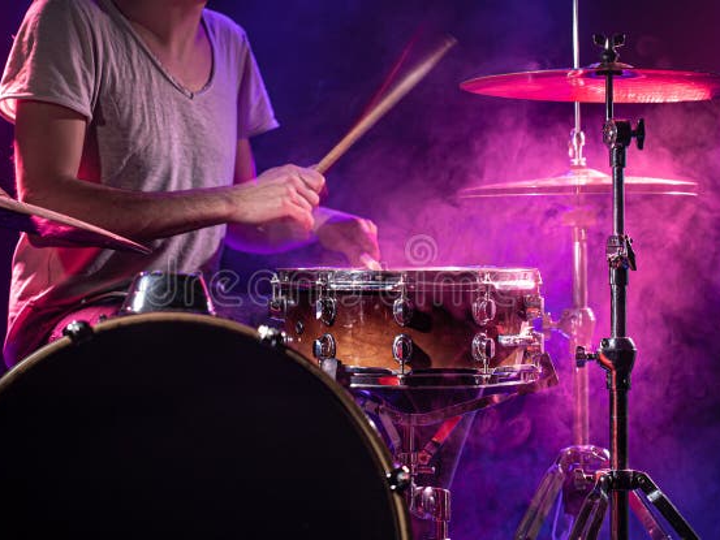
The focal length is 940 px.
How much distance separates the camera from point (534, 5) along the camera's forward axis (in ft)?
10.1

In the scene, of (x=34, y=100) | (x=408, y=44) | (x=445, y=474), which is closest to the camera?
(x=34, y=100)

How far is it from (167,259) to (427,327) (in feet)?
2.48

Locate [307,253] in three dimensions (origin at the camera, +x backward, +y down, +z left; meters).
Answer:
(-3.16, -0.06, 0.18)

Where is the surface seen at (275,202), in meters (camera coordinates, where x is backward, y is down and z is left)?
(-2.09, -0.15, 0.19)

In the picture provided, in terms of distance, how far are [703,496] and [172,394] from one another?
228 cm

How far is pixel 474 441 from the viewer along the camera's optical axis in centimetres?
320

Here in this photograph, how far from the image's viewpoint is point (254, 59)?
2847 mm

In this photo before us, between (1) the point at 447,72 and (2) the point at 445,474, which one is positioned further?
(1) the point at 447,72

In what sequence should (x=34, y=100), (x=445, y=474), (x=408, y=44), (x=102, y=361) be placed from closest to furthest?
(x=102, y=361) → (x=34, y=100) → (x=445, y=474) → (x=408, y=44)

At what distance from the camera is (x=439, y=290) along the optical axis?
2.06 meters

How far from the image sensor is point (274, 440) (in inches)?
55.8

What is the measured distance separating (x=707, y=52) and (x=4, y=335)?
2.35 metres

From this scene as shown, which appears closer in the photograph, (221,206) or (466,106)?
(221,206)

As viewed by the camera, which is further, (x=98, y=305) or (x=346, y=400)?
(x=98, y=305)

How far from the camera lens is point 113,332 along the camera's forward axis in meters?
1.35

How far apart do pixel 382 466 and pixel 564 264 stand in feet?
6.47

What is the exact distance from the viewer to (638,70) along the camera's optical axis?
223cm

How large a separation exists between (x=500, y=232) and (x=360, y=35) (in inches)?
32.2

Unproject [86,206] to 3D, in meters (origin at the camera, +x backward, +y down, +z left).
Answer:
(-2.02, -0.14, 0.59)

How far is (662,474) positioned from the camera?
313cm

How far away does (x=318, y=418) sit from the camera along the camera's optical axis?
1418 millimetres

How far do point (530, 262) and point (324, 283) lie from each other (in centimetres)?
133
